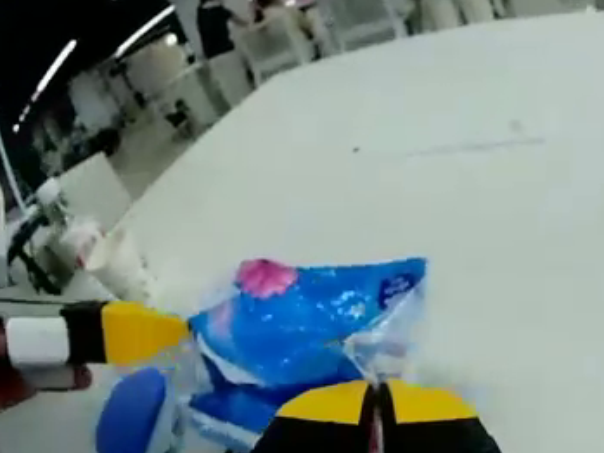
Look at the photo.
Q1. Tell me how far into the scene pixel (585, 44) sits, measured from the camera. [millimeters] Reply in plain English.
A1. Roughly 424 mm from the viewpoint.

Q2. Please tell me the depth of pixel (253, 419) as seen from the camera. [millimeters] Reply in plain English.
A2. Its depth is about 156 mm.

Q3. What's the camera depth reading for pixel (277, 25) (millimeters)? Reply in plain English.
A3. Close to 2441 mm.

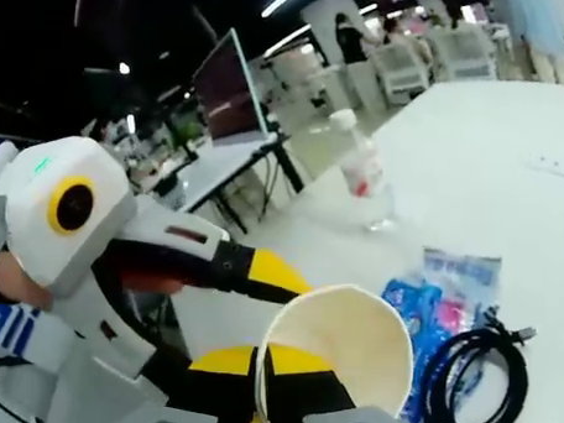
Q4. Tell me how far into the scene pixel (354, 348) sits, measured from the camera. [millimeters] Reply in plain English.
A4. Roughly 105 mm from the viewpoint.

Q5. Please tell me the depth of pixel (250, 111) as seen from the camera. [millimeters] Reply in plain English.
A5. Its depth is about 491 mm.

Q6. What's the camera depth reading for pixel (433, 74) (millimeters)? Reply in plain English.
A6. Close to 2181 mm.

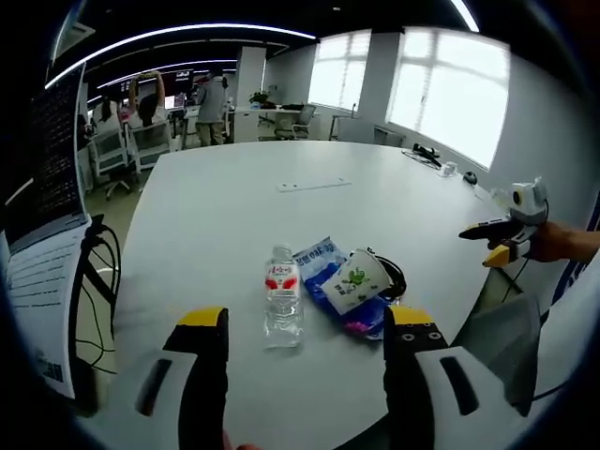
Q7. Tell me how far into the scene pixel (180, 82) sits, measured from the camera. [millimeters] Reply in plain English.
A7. Roughly 2015 mm from the viewpoint.

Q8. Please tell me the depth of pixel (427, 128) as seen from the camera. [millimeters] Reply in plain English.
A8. Its depth is about 2130 mm.

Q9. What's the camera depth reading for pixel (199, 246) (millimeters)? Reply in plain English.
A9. Close to 359 mm.

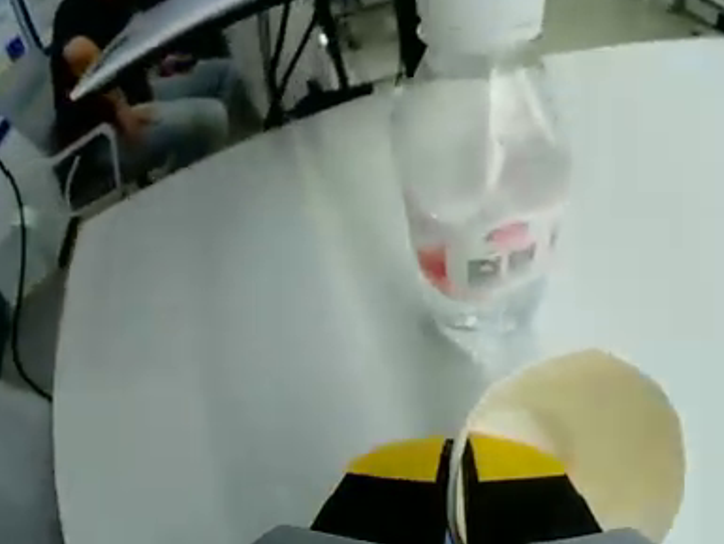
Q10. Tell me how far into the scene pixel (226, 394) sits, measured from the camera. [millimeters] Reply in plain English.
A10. Roughly 220 mm from the viewpoint.

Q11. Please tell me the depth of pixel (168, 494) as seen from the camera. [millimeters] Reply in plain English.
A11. Its depth is about 192 mm.

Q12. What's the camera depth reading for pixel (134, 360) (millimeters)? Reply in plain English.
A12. Close to 249 mm.

